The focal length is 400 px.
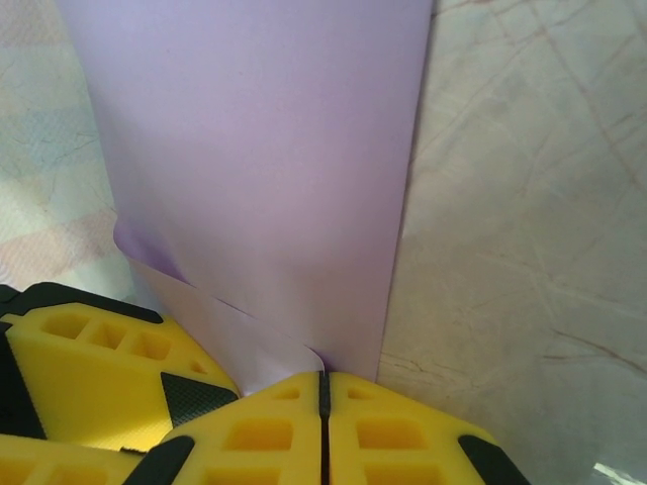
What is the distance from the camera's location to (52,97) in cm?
12.6

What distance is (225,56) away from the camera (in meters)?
0.075

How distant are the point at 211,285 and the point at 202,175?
0.105ft

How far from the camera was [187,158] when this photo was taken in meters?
0.094

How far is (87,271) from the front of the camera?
170 millimetres

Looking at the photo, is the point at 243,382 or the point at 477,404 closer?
the point at 477,404

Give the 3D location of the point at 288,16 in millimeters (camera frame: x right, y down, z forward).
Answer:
(-5, -37, 64)

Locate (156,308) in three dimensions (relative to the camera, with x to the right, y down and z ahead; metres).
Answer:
(-0.056, 0.022, 0.136)

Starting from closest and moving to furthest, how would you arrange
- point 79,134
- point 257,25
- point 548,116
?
point 548,116
point 257,25
point 79,134

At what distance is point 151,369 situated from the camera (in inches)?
4.10

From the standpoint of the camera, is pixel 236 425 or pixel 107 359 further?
pixel 107 359

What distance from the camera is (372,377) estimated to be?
0.086 m

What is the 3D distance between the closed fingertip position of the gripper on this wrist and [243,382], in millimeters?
28

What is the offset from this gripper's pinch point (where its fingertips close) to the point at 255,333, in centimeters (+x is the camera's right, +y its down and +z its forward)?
(-1.8, -1.2, 1.0)

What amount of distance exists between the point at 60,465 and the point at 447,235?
81mm

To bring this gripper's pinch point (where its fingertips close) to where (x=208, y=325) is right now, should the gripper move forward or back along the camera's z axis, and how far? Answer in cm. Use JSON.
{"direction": "forward", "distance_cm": 2.0}

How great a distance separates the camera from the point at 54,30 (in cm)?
10.9

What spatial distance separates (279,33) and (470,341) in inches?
2.40

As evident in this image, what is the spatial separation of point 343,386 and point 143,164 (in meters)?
0.078

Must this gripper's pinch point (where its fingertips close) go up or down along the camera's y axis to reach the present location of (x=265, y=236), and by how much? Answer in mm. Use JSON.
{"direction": "up", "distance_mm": 37}

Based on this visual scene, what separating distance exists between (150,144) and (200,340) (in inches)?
2.23

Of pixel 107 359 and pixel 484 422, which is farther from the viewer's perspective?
pixel 107 359

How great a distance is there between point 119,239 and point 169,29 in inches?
3.04

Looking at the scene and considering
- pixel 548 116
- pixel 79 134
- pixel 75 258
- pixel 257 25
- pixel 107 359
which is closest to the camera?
pixel 548 116

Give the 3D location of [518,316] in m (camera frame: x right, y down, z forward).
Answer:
(0.030, 0.011, 0.060)

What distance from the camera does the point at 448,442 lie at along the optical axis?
6.1 cm

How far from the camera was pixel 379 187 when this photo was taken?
0.066 meters
